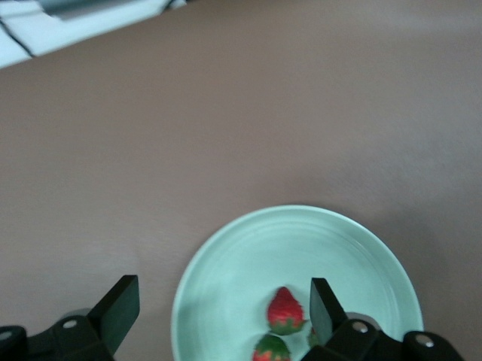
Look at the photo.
estimated depth of the plate near [227, 264]: 25.9 centimeters
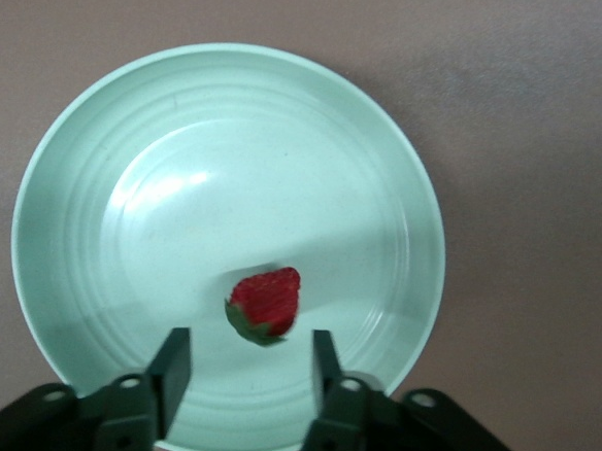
estimated depth of the green cap near [245, 323]: 17.1 centimeters
